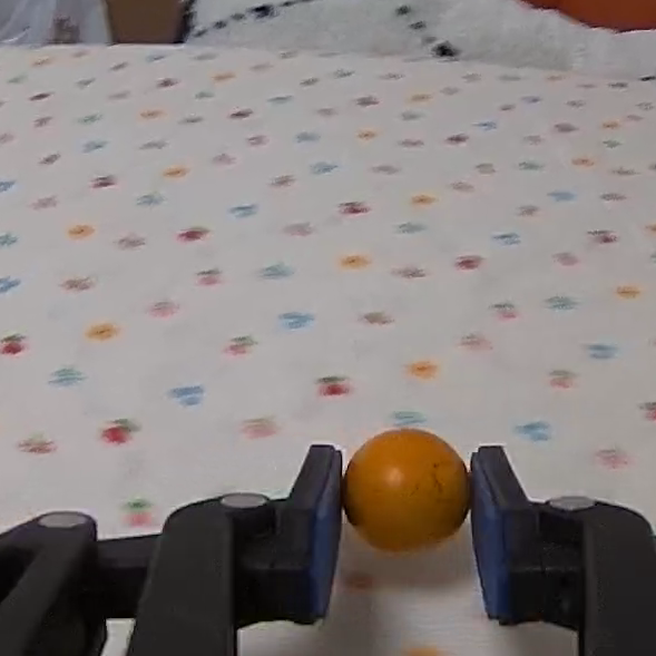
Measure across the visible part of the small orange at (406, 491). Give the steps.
True size ≈ 2.2 cm
Opposite edges: (406, 429), (406, 550)
Size in pixels = 550 - 429 = 121 px
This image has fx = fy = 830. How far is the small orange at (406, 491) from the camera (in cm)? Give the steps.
Depth = focal length × true size / size in pixels = 830 × 2.2 / 121 = 15.1 cm
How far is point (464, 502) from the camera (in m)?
0.143
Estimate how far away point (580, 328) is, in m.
0.243
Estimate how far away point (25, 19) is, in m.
1.252
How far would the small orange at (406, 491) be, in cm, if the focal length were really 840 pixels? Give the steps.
Depth = focal length × true size / size in pixels = 840 × 2.2 / 121 = 15.3 cm
